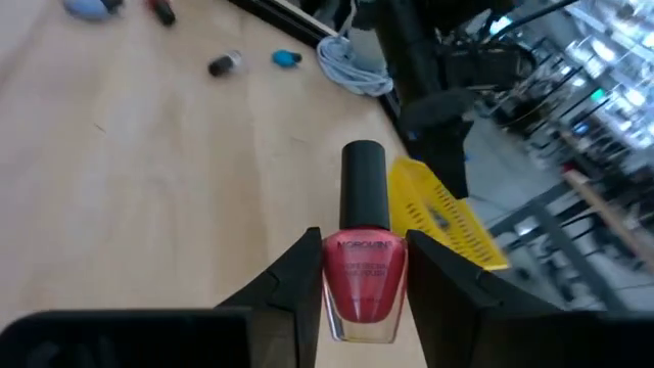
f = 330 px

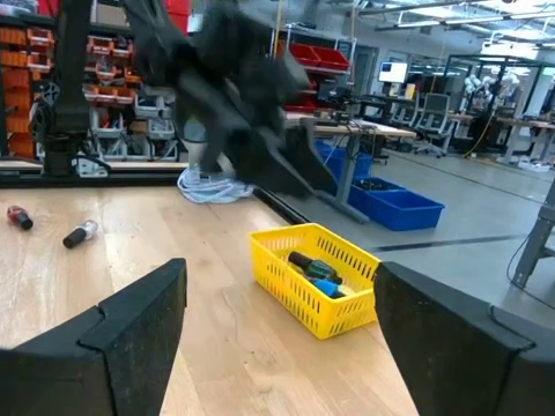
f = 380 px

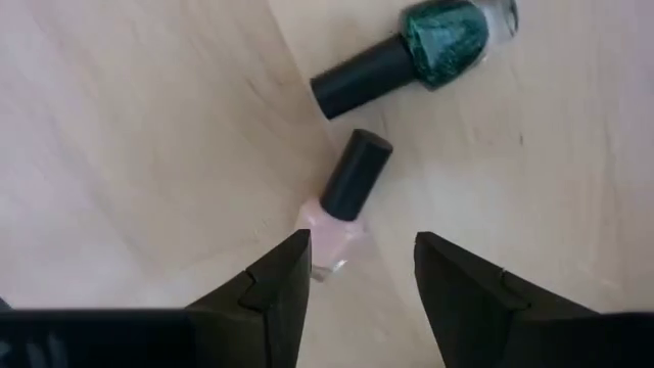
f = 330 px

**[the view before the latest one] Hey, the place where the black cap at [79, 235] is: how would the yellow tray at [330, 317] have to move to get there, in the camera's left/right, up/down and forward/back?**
Left by 0.292 metres, up by 0.066 metres, forward by 0.140 metres.

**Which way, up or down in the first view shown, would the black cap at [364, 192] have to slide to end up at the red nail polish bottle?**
Down.

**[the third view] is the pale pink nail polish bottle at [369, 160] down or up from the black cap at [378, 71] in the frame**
Down.

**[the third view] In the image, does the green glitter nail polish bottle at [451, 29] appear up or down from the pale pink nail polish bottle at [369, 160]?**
Up.

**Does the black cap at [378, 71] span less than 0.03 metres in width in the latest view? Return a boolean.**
True

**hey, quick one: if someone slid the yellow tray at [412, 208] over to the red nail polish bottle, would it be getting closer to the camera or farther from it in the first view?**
Closer.

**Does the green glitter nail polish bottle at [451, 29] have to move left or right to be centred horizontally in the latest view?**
Left.

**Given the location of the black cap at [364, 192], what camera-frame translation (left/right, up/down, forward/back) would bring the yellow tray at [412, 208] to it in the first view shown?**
Left by 0.080 metres, up by 0.023 metres, back by 0.259 metres.

